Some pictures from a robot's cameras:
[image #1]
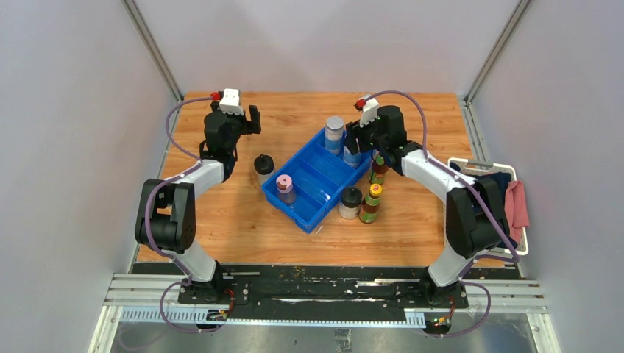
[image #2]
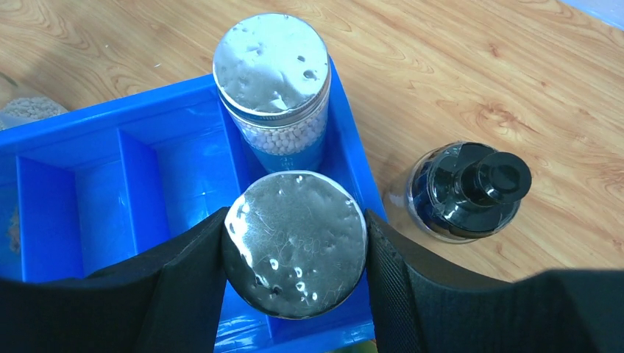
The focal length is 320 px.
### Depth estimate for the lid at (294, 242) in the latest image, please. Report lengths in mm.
Close to 119mm.

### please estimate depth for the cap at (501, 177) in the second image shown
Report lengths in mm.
147mm from the camera.

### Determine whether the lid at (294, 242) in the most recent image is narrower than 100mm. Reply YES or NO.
YES

